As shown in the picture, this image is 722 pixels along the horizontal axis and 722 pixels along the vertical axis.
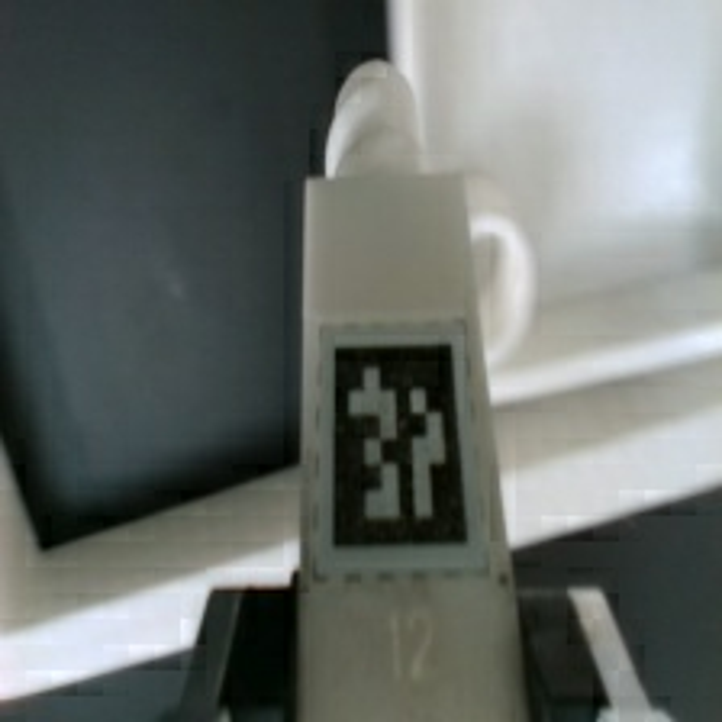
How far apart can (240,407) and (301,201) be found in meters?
0.059

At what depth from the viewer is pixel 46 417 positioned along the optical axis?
0.217 m

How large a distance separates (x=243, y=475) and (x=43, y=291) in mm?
89

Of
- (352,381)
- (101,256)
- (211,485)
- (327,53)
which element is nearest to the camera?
(352,381)

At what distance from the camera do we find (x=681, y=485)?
7.58 inches

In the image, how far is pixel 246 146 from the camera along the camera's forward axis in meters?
0.187

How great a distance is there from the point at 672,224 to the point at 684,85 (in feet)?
0.094

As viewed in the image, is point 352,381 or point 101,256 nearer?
point 352,381

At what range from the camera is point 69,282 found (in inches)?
7.91

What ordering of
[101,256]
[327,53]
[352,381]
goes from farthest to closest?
[101,256] > [327,53] > [352,381]

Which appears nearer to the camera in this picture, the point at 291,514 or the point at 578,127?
the point at 578,127

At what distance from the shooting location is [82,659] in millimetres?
212

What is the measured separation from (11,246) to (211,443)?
0.283ft

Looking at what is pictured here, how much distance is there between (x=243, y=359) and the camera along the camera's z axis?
21.1cm

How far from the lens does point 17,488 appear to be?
0.225 meters

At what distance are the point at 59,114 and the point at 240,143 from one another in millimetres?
64

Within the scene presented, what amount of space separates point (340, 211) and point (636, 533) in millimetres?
206

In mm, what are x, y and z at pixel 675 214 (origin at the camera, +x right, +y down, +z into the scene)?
(115, -29, 190)

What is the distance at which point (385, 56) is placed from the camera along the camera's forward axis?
17.8 cm

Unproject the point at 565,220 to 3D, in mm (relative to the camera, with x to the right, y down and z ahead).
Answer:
(74, -28, 189)

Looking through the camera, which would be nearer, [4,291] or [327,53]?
[327,53]

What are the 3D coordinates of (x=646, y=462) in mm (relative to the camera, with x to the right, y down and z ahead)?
(104, 22, 190)

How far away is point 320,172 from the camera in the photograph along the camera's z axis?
190mm
